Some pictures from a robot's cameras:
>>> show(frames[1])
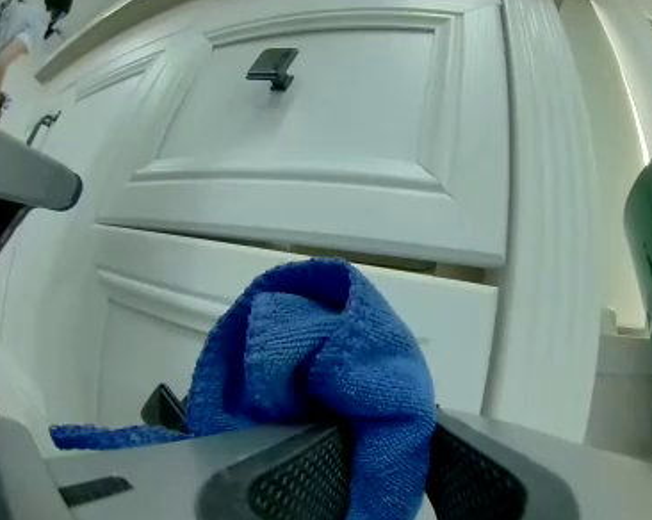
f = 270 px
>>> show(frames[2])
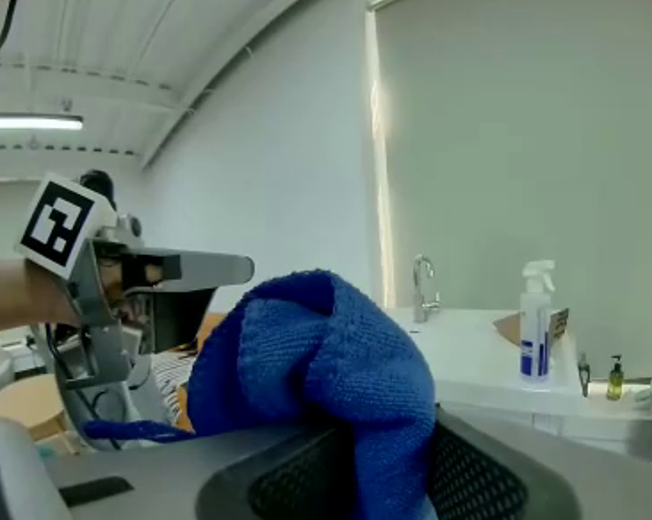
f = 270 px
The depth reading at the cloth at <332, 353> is 78 millimetres.
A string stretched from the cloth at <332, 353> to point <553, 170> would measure 1137 millimetres.
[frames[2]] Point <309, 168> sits 1489 millimetres from the camera.
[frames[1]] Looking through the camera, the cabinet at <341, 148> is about 150 millimetres away.
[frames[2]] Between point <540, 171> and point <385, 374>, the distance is 1122 millimetres.
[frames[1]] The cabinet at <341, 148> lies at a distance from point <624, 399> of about 812 millimetres.
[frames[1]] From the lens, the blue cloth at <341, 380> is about 75 millimetres away.
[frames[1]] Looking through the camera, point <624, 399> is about 338 millimetres away.
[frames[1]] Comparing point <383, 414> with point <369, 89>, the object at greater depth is point <369, 89>.
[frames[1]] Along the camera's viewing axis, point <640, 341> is 352 millimetres out.
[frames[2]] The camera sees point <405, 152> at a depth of 1168 millimetres.
